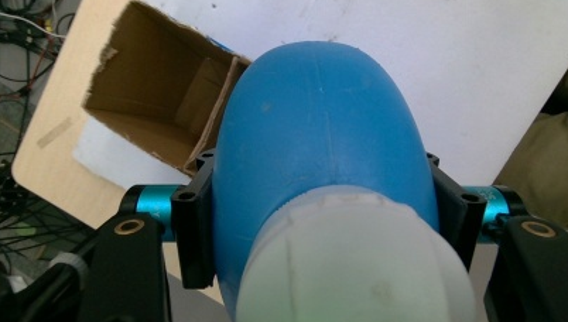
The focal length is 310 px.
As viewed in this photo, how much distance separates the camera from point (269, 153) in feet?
0.261

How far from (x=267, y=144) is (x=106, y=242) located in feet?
0.142

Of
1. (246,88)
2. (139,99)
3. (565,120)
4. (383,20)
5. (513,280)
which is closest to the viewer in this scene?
(513,280)

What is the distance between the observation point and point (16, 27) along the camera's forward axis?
1.130m

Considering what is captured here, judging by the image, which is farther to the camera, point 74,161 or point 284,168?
point 74,161

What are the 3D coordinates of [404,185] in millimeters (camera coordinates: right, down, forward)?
(32, 6, 80)

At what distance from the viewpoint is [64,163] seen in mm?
451

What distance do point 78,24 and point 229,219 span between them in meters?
0.495

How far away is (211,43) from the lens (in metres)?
0.236

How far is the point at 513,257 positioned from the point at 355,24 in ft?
1.186

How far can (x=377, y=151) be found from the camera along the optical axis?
80 millimetres

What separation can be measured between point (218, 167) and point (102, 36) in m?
0.449

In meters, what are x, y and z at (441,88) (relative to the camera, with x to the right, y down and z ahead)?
(0.191, -0.088, 0.368)

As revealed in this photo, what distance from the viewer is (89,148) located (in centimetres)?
43.4

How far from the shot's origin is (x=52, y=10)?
3.659ft

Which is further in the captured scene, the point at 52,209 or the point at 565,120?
the point at 52,209

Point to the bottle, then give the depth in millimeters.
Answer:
[320, 126], 80 millimeters

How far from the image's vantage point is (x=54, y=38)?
3.677 feet
